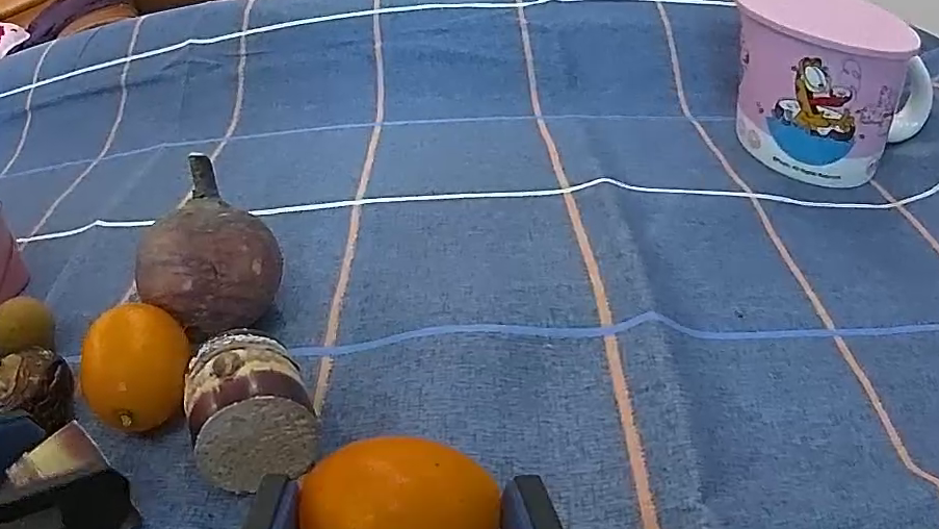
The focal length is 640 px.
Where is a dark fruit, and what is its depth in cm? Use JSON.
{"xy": [207, 265], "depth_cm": 19.1}
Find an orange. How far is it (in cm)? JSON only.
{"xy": [397, 519], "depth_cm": 10.9}
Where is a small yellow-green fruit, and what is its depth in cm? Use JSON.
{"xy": [22, 321], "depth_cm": 20.6}
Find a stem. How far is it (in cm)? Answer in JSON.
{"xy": [201, 166], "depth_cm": 20.6}
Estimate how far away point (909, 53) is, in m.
0.203
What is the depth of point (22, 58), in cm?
41.9
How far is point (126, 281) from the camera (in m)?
0.250
